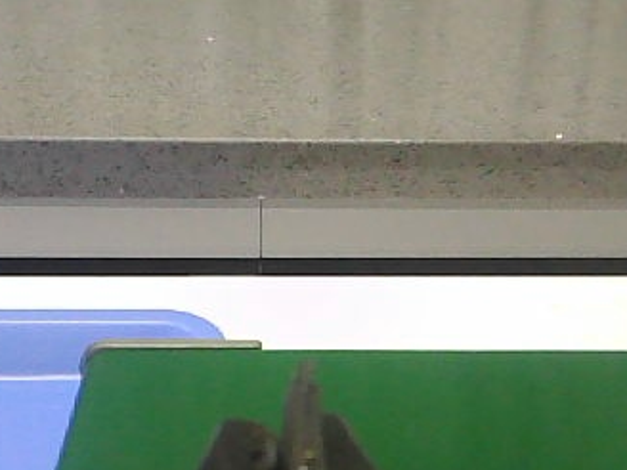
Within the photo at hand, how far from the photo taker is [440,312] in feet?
1.880

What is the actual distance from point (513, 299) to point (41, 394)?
0.947 ft

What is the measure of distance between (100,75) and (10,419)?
0.867ft

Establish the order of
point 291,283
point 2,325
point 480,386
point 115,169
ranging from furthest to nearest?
point 291,283
point 115,169
point 2,325
point 480,386

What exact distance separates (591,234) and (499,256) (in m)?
0.058

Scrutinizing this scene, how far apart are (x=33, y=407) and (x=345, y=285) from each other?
21.1 centimetres

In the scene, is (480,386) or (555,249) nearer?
(480,386)

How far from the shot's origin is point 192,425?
37.3 centimetres

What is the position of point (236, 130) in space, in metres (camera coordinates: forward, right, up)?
(0.565, -0.047, 0.063)

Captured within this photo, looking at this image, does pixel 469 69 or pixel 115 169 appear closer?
pixel 115 169

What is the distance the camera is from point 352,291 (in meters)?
0.592

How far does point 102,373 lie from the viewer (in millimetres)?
398

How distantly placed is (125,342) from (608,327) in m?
0.297

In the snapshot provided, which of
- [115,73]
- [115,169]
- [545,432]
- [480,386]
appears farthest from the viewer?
[115,73]

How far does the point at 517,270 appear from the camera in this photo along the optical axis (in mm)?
617

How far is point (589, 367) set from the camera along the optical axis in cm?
41.1

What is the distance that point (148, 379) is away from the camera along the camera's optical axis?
0.395 metres

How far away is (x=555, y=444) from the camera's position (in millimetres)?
367

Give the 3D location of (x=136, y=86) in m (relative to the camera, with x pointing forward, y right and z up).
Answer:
(0.623, -0.118, 0.098)

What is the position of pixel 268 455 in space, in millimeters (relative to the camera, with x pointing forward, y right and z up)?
(105, -5, -25)

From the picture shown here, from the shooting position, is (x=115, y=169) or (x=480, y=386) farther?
(x=115, y=169)

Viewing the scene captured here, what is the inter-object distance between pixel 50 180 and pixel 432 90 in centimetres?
25.5

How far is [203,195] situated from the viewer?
22.59 inches
